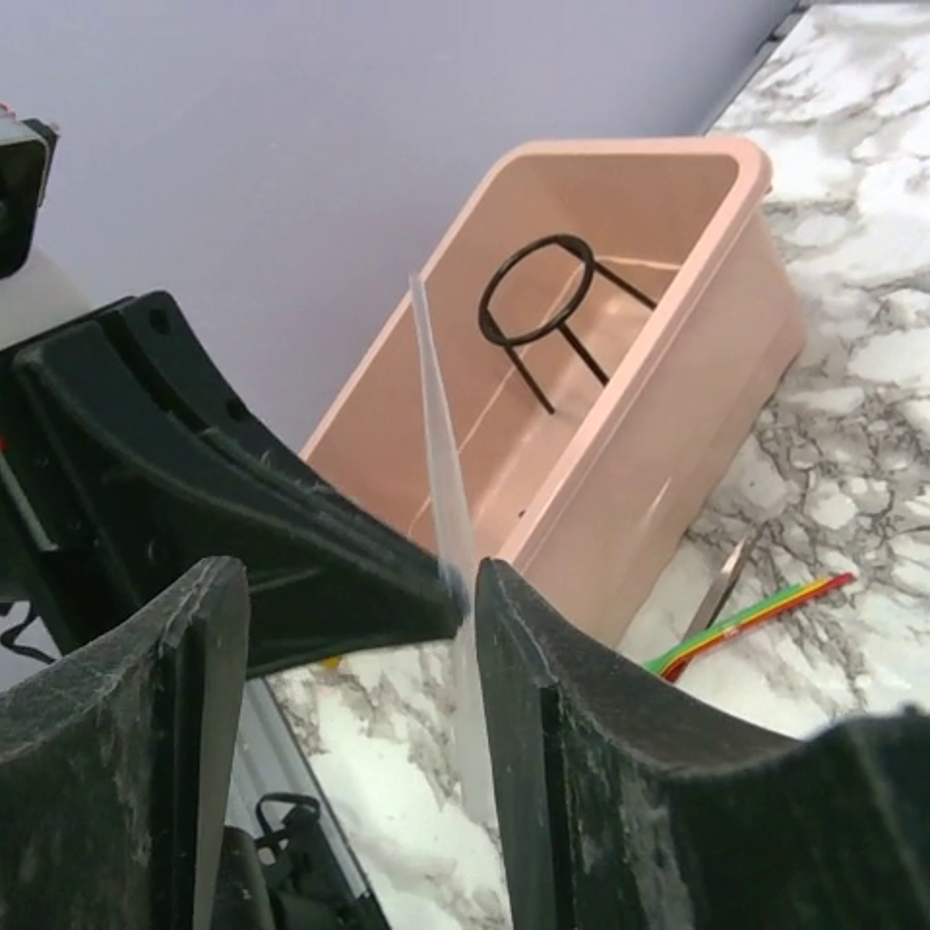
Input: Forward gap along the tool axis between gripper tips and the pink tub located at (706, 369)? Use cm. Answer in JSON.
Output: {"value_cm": 24.7}
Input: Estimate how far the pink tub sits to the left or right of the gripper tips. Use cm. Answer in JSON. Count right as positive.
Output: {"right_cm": 17.5}
